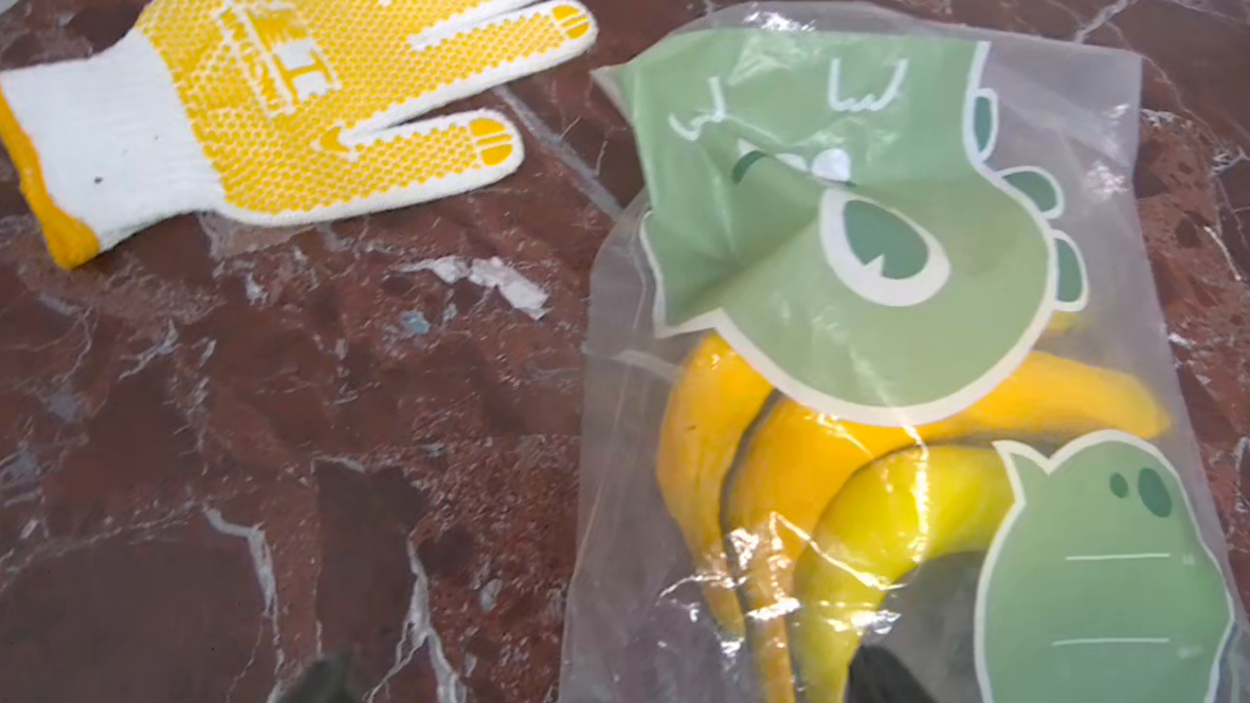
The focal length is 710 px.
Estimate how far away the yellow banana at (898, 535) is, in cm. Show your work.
Real span ~ 8.0 cm
Opposite edges: (797, 655), (972, 448)
Span in the image = sqrt((972 - 797)**2 + (655 - 448)**2) = 271 px
Distance from the camera = focal length * real span / span in the image = 710 * 8.0 / 271 = 21.0 cm
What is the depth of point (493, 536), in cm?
23.1
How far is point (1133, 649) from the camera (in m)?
0.221
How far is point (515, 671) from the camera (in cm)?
21.6
